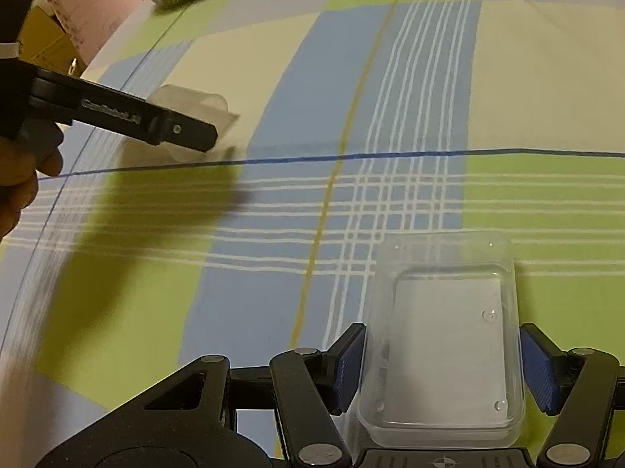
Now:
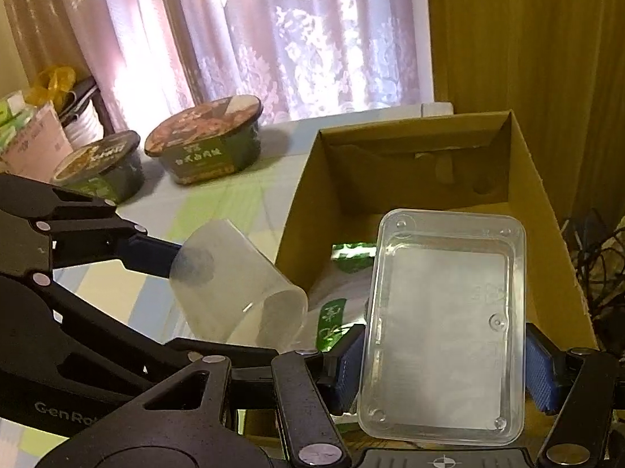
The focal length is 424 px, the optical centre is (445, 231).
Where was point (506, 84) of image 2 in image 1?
out of view
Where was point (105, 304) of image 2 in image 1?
[212, 100]
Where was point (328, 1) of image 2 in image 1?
out of view
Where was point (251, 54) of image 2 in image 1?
out of view
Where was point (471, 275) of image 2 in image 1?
moved
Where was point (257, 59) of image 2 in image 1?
out of view
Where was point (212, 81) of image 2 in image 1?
out of view
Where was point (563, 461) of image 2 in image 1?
on the gripper
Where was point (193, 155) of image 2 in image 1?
out of view
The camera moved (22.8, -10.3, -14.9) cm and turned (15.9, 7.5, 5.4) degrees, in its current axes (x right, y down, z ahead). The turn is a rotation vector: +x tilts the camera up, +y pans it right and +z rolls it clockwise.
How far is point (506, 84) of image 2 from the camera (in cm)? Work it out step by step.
Match in image 1: out of view, so can't triangulate
Depth ≈ 71.3 cm
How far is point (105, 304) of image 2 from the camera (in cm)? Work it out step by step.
Match in image 1: (212, 100)
Lens distortion: too large to triangulate
Depth ≈ 42.5 cm
